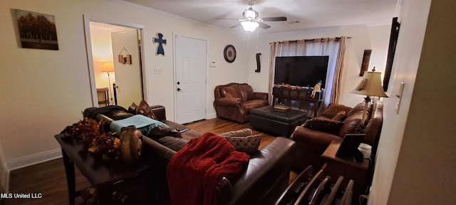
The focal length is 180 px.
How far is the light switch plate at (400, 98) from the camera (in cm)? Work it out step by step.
Endpoints: (402, 82), (396, 113)
Real size ≈ 14.1 cm
Apparent size = sqrt((402 - 396)^2 + (113 - 82)^2) = 32 px
Depth = focal length * real size / apparent size = 180 * 14.1 / 32 = 79.3 cm
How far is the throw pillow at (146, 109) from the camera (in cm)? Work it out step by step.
Endpoints: (135, 110), (156, 117)
Real size ≈ 30.4 cm
Apparent size = sqrt((156 - 135)^2 + (117 - 110)^2) = 22 px
Depth = focal length * real size / apparent size = 180 * 30.4 / 22 = 248.7 cm
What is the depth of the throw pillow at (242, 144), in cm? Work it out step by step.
Endpoints: (224, 137), (261, 136)
Real size ≈ 28.6 cm
Apparent size = sqrt((261 - 224)^2 + (137 - 136)^2) = 37 px
Depth = focal length * real size / apparent size = 180 * 28.6 / 37 = 139.1 cm
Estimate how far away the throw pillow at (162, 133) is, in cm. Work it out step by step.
Endpoints: (147, 135), (181, 133)
Real size ≈ 28.0 cm
Apparent size = sqrt((181 - 147)^2 + (135 - 133)^2) = 34 px
Depth = focal length * real size / apparent size = 180 * 28.0 / 34 = 148.2 cm
